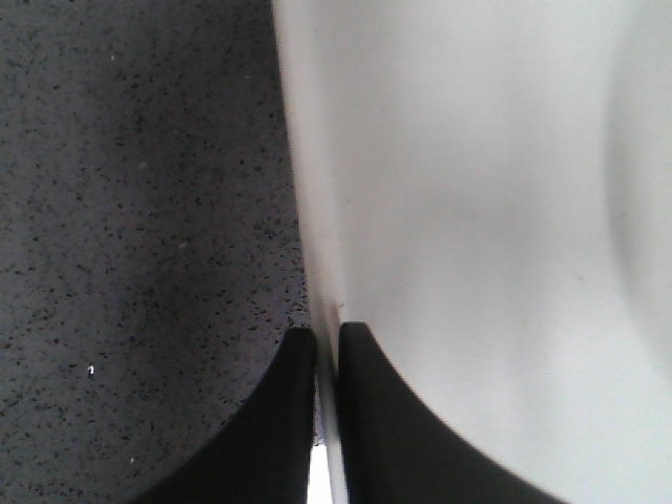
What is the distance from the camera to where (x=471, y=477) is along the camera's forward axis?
0.064 m

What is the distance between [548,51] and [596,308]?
0.269 feet

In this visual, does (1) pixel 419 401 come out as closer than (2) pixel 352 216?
Yes

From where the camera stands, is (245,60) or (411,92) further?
(245,60)

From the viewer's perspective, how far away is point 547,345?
164 millimetres

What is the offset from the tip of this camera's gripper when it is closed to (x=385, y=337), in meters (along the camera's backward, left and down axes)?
(-0.036, -0.018, 0.003)

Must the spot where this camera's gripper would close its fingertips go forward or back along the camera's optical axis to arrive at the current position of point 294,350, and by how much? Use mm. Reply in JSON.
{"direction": "back", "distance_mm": 20}

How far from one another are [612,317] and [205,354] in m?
0.157

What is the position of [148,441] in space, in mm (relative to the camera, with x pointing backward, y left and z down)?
(-225, 75, 92)

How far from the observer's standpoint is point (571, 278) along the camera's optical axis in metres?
0.165

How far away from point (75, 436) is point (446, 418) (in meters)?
0.155

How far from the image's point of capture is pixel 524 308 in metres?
0.165

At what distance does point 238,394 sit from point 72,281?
0.086m

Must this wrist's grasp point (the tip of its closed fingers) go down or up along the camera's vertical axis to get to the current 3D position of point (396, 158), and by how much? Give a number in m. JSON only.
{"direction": "up", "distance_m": 0.051}

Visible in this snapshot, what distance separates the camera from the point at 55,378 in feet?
0.732

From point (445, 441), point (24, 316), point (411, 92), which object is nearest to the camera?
point (445, 441)

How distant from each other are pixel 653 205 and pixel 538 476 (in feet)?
0.301

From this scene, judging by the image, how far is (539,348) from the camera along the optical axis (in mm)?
163

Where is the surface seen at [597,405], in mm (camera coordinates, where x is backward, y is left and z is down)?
(-162, -84, 55)

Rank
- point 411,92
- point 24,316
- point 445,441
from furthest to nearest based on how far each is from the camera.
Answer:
point 24,316 → point 411,92 → point 445,441

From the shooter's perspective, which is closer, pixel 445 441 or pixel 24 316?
pixel 445 441

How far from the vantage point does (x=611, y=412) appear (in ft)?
0.532

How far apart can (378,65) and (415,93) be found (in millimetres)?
13

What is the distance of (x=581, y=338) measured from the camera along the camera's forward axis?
16.6 centimetres

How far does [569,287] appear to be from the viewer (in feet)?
0.542

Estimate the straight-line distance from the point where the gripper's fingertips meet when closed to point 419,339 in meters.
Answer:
0.047

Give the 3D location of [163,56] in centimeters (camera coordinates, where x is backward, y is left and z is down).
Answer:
(-22.7, 7.0, -7.4)
